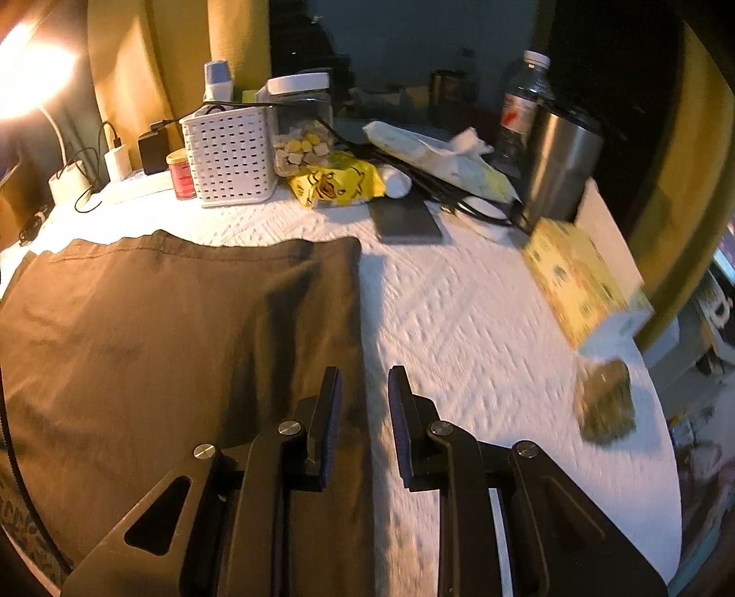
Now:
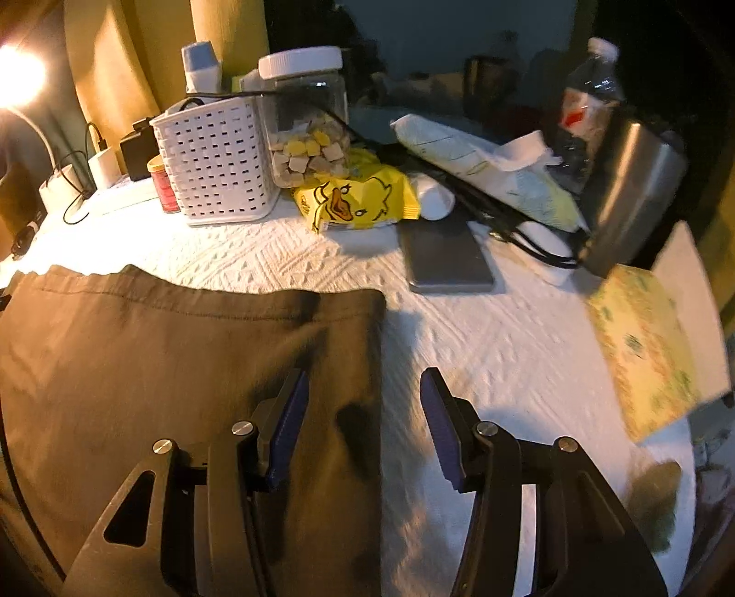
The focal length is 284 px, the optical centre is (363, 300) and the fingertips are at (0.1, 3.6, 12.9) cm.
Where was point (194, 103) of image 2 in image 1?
[218, 108]
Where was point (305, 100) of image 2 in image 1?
[300, 111]
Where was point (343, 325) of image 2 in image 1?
[331, 258]
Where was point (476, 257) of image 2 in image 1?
[429, 222]
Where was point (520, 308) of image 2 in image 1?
[463, 254]
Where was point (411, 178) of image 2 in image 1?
[379, 168]
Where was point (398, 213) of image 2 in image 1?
[369, 193]
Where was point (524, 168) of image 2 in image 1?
[460, 155]
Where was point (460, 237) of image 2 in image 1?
[418, 210]
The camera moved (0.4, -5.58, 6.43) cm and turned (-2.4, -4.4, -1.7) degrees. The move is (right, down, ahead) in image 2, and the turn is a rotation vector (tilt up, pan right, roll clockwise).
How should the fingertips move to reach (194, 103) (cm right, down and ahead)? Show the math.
Same point in image 1: (218, 108)
Lens distortion: too large to triangulate
Depth ≈ 14.9 cm
Right of the camera ≈ -13.0 cm
Down from the camera ≈ -15.1 cm
Offset = (right, down, depth) - fingertips = (-13.0, -15.1, 14.9) - (0.1, 3.6, 12.9) = (-13.1, -18.7, 2.0) cm
If I closed now, would that point be between the fingertips? no
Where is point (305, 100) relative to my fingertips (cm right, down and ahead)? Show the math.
Same point in image 1: (300, 111)
Lens distortion: too large to triangulate
Depth ≈ 15.6 cm
Right of the camera ≈ -4.0 cm
Down from the camera ≈ -13.7 cm
Offset = (right, down, depth) - fingertips = (-4.0, -13.7, 15.6) - (0.1, 3.6, 12.9) = (-4.1, -17.3, 2.7) cm
If I closed now, would that point be between the fingertips? no
